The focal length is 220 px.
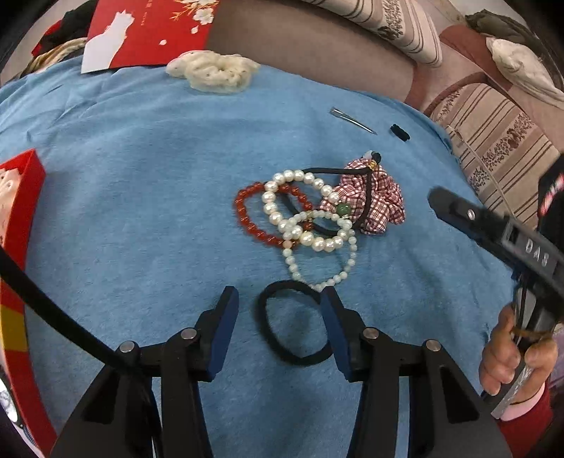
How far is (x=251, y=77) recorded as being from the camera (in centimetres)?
27.5

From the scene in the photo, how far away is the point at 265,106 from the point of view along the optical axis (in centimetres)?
22.7

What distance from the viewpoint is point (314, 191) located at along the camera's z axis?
0.18 m

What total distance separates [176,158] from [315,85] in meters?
0.34

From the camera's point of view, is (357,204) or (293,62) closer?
(357,204)

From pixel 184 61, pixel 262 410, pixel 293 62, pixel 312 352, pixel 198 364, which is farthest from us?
pixel 293 62

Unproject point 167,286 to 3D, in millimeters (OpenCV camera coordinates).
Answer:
(-65, 29, 110)

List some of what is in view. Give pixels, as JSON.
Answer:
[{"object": "black hair tie", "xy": [293, 322]}]

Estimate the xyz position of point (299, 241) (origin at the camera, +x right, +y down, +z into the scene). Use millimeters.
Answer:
(13, 4, 154)

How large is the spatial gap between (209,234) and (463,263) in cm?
32.0

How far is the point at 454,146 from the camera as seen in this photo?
1.494 ft

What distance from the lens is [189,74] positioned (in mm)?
193

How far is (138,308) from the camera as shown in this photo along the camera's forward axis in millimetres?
98

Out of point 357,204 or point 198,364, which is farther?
point 357,204

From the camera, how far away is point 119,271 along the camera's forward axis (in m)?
0.10

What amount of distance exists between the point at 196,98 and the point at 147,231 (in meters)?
0.17

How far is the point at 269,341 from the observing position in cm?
11.6

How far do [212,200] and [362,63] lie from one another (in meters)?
0.52
